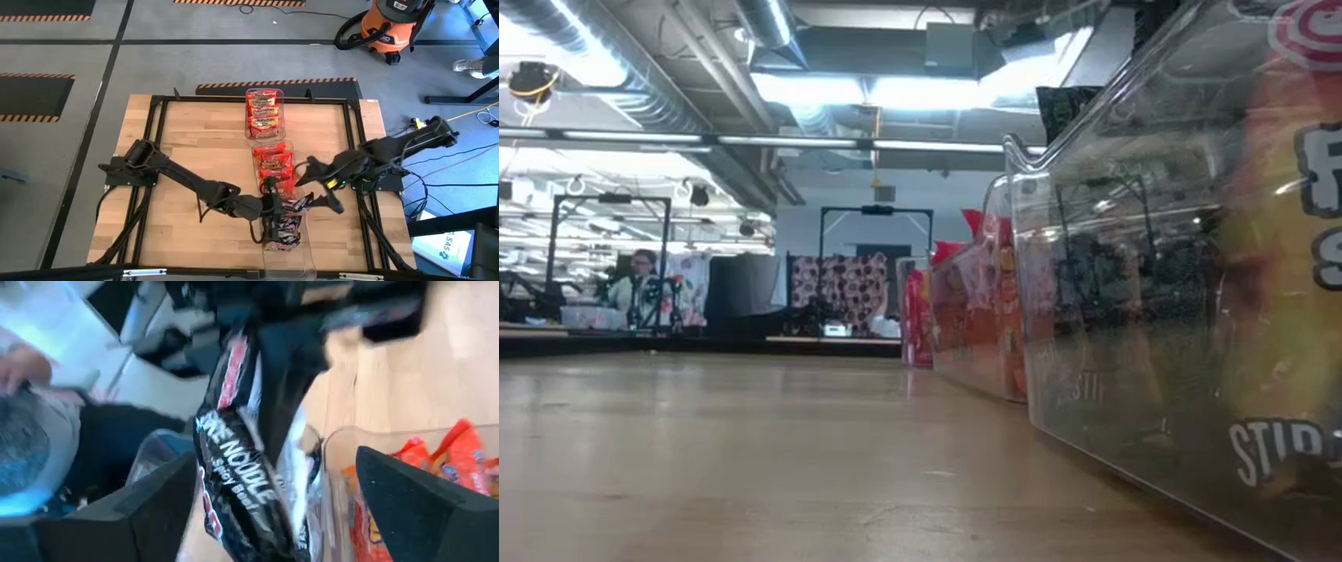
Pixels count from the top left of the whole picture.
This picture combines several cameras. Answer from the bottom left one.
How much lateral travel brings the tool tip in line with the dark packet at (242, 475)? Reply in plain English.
Seen from the wrist camera, the dark packet at (242, 475) is offset from the fingertips by 1.3 cm left.
